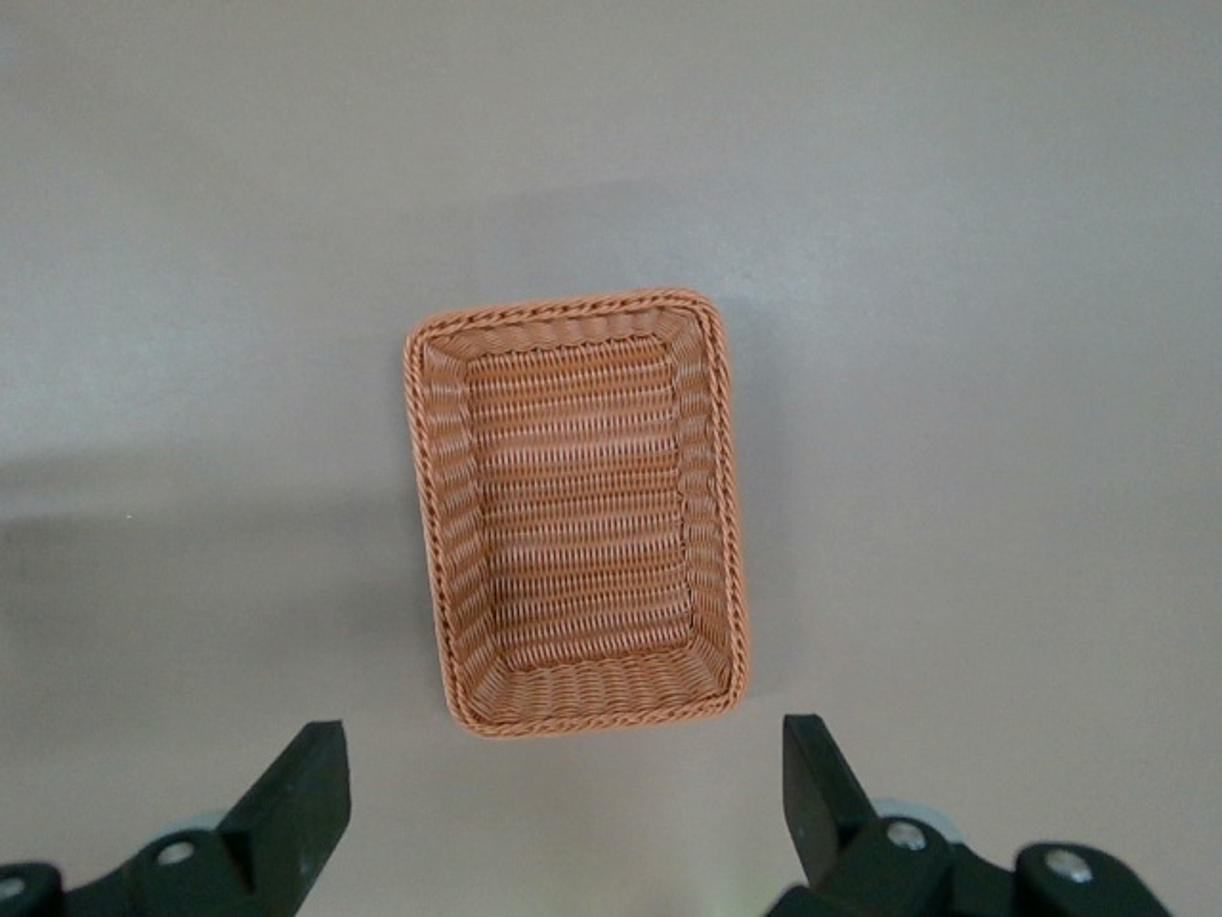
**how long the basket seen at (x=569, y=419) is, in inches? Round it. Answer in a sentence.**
Based on the photo, the length of the basket seen at (x=569, y=419) is estimated at 13 inches.

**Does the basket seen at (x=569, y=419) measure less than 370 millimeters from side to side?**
Yes.

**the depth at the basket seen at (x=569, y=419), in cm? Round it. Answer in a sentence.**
The depth of the basket seen at (x=569, y=419) is 62 centimeters.

